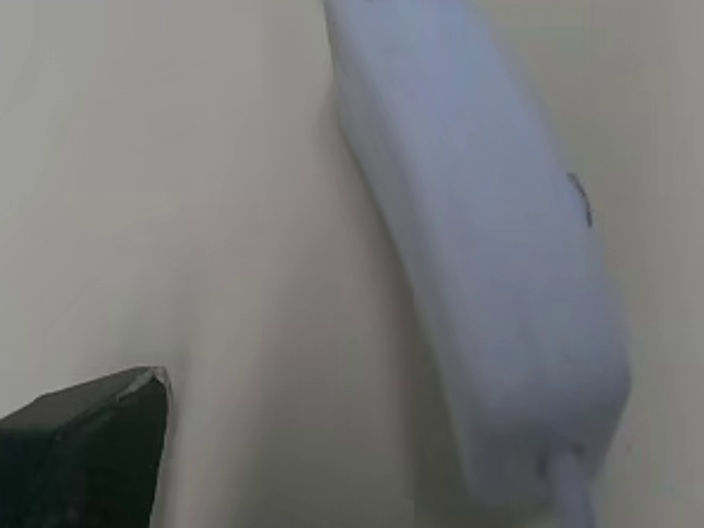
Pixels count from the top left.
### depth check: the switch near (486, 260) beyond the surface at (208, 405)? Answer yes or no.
no

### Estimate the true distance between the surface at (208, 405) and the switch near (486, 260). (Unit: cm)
approx. 4.2 cm

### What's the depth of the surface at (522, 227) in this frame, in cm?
approx. 8.7 cm

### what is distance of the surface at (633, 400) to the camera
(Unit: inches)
approx. 4.1 in

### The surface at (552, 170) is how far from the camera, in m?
approx. 0.090 m

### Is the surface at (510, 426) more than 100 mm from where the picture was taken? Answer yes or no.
no

